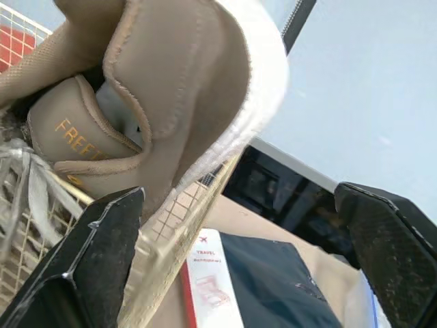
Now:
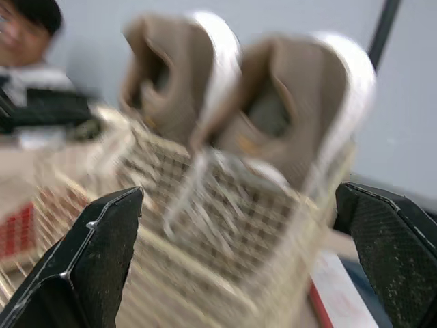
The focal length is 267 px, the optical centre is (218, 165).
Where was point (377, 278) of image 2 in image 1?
on the gripper
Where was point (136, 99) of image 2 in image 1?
out of view
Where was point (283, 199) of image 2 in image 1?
hidden
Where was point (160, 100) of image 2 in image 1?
out of view
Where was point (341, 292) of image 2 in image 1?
[212, 274]
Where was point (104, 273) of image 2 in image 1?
on the gripper
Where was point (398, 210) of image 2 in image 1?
on the gripper
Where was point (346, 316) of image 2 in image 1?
[211, 302]
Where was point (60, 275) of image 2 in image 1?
on the gripper
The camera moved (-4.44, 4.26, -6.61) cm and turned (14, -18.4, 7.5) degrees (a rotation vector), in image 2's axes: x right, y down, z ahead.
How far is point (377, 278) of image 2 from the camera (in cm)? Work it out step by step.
Same point in image 1: it moves with the camera, so can't triangulate
Depth by eye ≈ 7.6 cm
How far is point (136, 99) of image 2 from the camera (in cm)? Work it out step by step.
Same point in image 1: out of view, so can't triangulate
Depth by eye ≈ 26.7 cm
